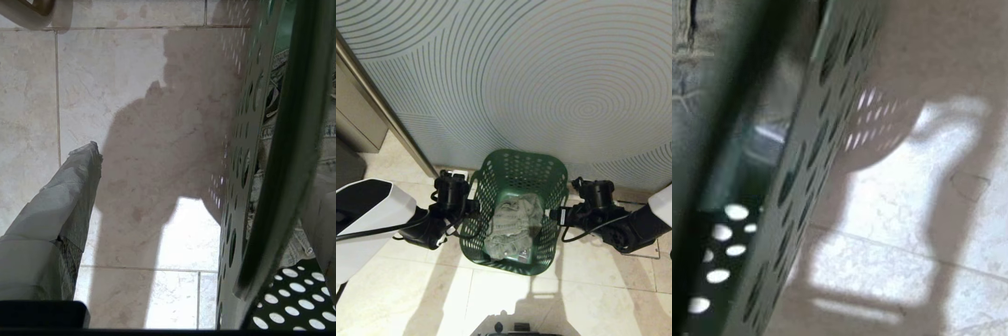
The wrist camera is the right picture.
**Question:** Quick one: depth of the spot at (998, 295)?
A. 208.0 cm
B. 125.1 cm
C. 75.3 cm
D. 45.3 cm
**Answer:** D

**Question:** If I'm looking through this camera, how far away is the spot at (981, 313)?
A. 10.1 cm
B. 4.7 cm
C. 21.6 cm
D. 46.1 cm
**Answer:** D

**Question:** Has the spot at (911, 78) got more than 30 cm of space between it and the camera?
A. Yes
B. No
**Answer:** A

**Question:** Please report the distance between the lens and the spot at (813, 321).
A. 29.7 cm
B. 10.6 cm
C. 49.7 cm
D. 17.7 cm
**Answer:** C

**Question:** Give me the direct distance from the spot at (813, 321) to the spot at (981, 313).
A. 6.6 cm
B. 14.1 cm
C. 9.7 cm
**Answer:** B

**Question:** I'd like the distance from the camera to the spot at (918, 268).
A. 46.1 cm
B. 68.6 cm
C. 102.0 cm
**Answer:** A

